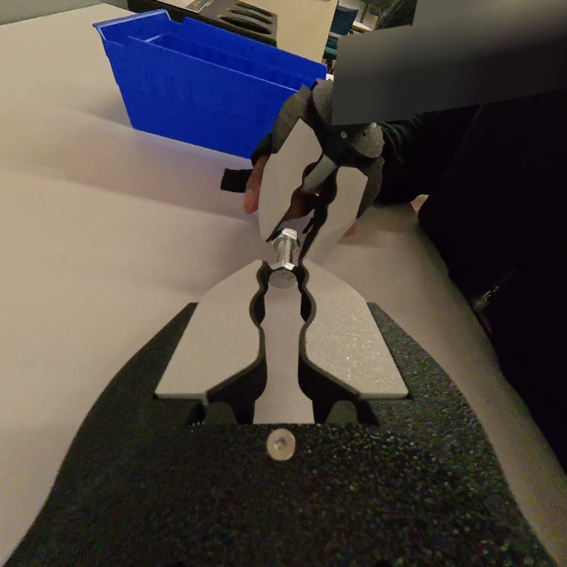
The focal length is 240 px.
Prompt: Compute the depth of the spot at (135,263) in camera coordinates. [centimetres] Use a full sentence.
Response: As far as I can tell, the spot at (135,263) is 20.9 cm from the camera.

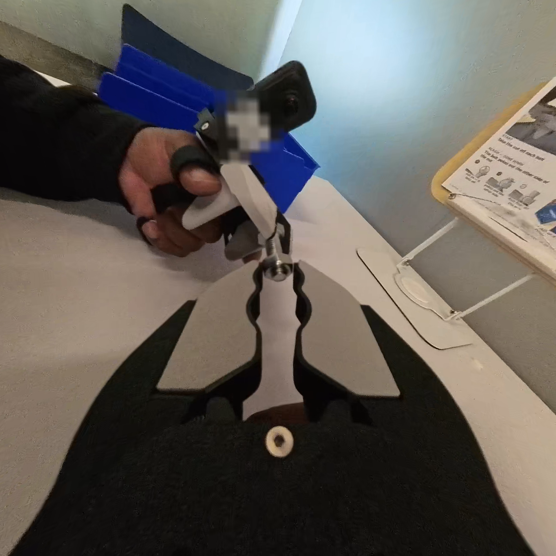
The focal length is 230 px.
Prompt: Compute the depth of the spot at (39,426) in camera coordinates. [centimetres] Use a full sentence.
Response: As far as I can tell, the spot at (39,426) is 11.8 cm from the camera.

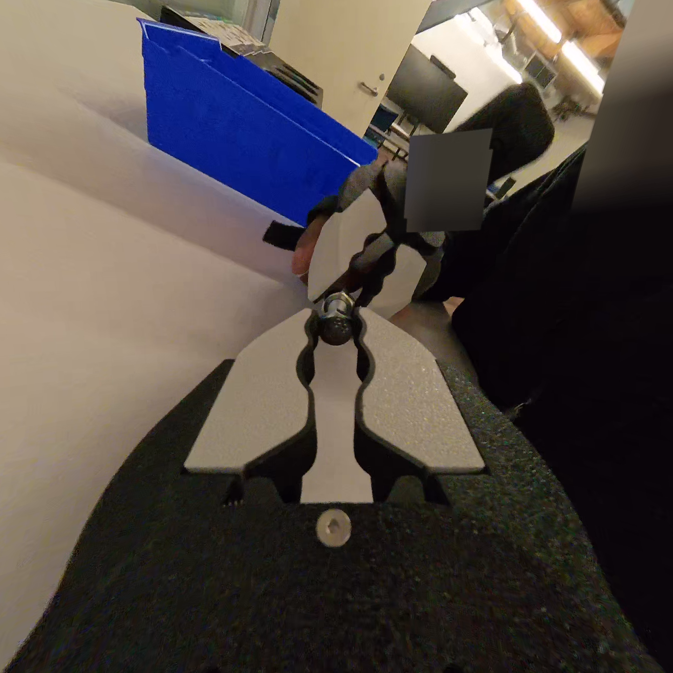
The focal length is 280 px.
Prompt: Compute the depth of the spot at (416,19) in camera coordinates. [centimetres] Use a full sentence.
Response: As far as I can tell, the spot at (416,19) is 192.9 cm from the camera.

